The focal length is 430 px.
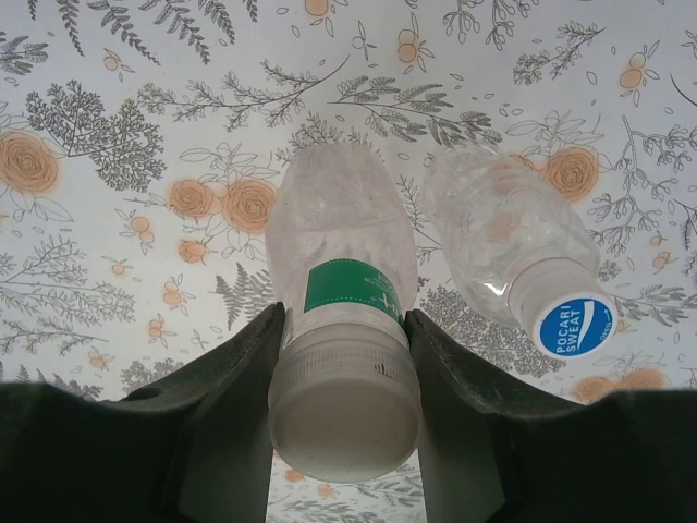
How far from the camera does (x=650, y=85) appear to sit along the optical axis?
0.263m

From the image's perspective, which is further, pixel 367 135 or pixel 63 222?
pixel 63 222

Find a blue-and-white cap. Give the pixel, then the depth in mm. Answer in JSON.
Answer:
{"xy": [575, 327], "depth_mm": 146}

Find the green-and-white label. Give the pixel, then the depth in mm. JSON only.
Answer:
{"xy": [351, 286], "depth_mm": 134}

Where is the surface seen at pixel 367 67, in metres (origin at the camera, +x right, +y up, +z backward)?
(0.010, 0.115, -0.255)

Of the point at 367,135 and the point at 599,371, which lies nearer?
the point at 367,135

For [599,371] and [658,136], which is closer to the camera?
[658,136]

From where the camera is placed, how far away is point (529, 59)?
10.05 inches

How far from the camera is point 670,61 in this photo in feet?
0.845

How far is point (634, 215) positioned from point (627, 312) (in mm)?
85

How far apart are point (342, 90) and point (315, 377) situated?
0.207m

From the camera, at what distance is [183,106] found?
26.2 cm

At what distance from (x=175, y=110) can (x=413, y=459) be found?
363 millimetres

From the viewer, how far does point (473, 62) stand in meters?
0.255

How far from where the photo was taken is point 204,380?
0.266 feet

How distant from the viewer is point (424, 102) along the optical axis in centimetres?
26.5

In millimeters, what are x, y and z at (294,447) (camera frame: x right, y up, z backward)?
(-14, -47, -107)

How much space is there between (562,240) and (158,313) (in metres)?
0.287

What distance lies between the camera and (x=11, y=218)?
292 millimetres
